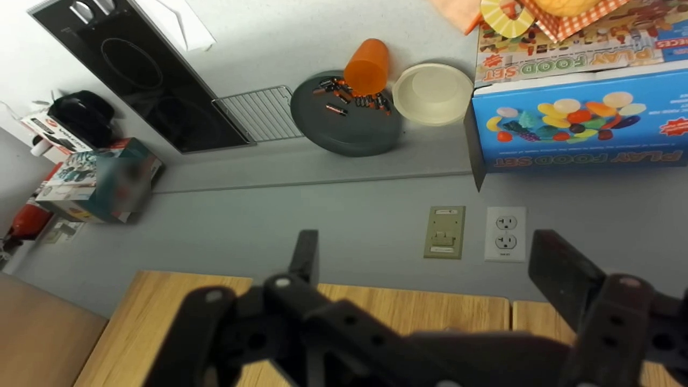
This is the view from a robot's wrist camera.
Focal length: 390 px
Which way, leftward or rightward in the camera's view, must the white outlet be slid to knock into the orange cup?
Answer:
Leftward.
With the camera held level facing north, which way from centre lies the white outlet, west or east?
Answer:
East.
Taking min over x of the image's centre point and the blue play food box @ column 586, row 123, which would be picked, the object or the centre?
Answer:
The centre.
